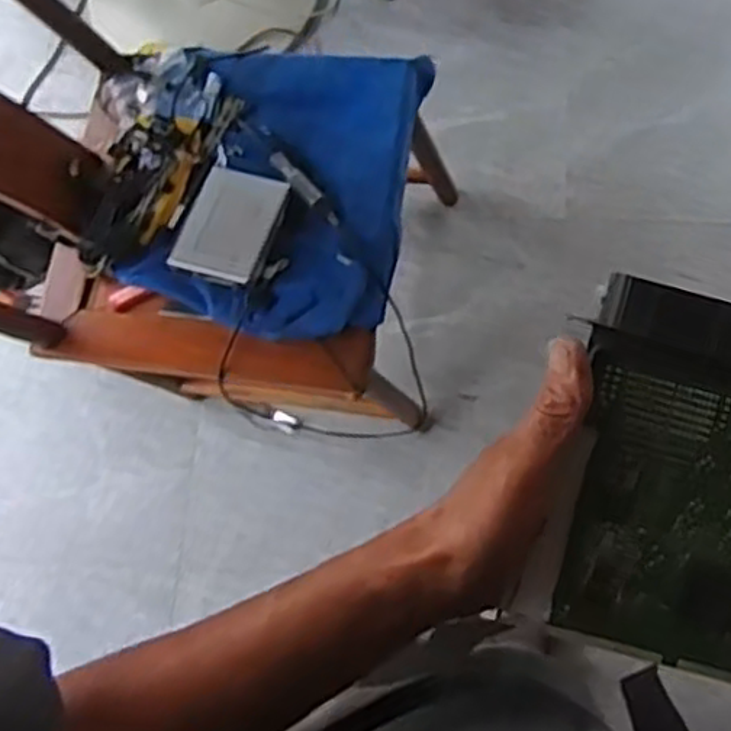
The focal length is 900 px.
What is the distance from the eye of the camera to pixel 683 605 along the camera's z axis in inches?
15.97

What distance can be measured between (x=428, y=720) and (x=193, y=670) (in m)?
0.11

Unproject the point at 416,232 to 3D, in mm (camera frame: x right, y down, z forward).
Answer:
(93, -229, 1500)

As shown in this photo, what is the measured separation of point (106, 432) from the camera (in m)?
1.51

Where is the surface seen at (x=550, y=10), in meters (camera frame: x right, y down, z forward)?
(0.331, -0.634, 1.508)

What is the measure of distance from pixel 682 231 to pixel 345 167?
0.62m

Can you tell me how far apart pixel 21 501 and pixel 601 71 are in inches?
45.98

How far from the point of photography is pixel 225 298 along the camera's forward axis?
3.557ft

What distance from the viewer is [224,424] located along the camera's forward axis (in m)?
1.48

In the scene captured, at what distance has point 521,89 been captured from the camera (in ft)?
4.91

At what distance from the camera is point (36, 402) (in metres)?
1.53

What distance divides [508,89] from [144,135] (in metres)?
0.67

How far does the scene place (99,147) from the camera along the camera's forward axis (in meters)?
1.20

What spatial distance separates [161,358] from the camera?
3.876 feet

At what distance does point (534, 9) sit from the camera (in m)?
1.51

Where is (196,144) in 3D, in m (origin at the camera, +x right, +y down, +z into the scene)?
(-0.203, -0.280, 1.132)
